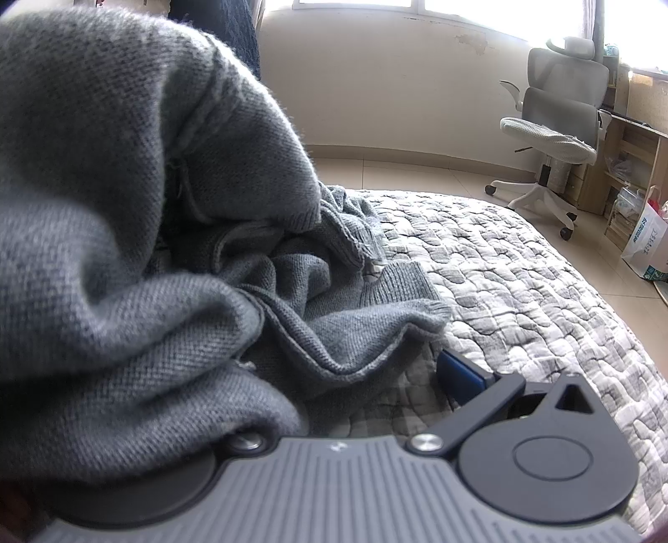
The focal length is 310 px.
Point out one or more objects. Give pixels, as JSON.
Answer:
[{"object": "ribbed hem", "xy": [397, 284]}]

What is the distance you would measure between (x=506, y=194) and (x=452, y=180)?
0.347m

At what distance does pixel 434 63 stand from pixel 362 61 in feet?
1.523

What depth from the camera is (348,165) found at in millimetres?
1860

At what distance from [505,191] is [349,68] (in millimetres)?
1226

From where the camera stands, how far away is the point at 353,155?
1.972 metres

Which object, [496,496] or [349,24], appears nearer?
[496,496]

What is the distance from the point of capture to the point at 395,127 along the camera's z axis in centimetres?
184.9

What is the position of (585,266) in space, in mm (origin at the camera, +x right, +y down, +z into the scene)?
(1065, -46, 1012)

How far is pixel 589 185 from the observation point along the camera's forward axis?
1.466 m

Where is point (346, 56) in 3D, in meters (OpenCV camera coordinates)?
(0.065, -1.399, 1.601)

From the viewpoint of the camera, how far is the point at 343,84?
5.626 feet

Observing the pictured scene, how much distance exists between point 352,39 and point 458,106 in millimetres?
815

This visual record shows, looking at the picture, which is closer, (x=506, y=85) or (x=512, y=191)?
(x=506, y=85)

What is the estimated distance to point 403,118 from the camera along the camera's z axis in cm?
180.5

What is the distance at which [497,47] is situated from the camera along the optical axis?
1.403 m

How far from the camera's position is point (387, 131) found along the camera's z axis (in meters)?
1.875

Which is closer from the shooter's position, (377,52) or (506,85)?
(506,85)
